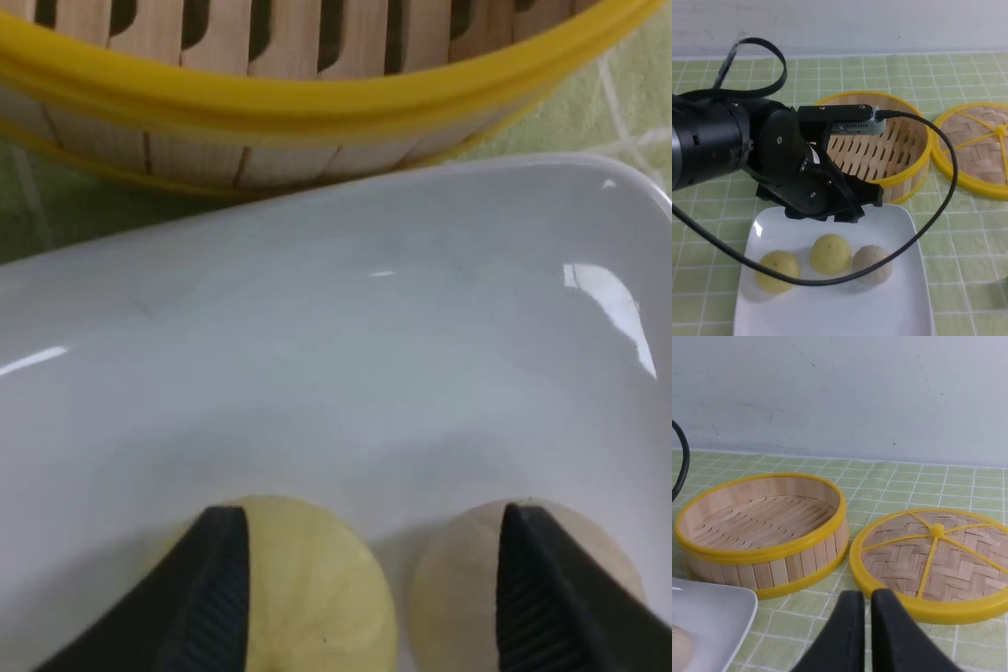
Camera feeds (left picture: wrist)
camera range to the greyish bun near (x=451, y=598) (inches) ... 7
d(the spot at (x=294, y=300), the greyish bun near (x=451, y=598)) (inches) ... 3
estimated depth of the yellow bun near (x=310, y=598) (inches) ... 6
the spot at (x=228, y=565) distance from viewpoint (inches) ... 4
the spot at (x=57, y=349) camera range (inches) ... 7
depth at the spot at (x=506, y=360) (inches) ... 8
